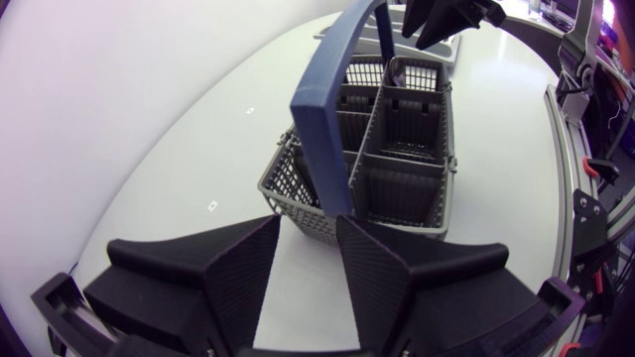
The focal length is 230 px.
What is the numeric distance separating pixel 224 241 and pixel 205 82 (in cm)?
70.7

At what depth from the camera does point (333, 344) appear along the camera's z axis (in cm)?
17.9

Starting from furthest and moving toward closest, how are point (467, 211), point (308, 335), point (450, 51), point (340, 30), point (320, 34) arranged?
1. point (320, 34)
2. point (450, 51)
3. point (467, 211)
4. point (308, 335)
5. point (340, 30)

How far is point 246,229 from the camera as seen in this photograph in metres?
0.075

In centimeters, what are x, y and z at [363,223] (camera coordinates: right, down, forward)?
(2.2, 2.5, 8.5)

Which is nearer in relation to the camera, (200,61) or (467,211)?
(467,211)

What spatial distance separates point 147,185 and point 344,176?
51.9 centimetres

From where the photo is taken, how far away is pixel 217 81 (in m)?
0.673

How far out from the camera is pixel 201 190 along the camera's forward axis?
1.222 feet

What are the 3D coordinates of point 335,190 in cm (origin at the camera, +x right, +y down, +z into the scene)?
(1.5, 1.6, 12.4)

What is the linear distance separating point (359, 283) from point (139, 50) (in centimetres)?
68.0

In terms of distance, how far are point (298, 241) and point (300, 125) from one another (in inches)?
8.05

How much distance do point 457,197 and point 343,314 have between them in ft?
0.644

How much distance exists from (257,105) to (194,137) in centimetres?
17.2

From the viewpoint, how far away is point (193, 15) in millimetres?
505

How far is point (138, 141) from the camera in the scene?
51.1 cm

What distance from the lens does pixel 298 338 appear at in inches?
7.56

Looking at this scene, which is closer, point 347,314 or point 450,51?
point 347,314

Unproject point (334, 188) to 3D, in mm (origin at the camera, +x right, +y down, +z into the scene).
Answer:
(15, 15, 123)

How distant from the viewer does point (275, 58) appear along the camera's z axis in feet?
2.093

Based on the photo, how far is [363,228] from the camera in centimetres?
7.7

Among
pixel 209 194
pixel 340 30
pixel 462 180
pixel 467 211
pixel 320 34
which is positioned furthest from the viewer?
pixel 320 34

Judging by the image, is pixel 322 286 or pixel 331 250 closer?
pixel 322 286
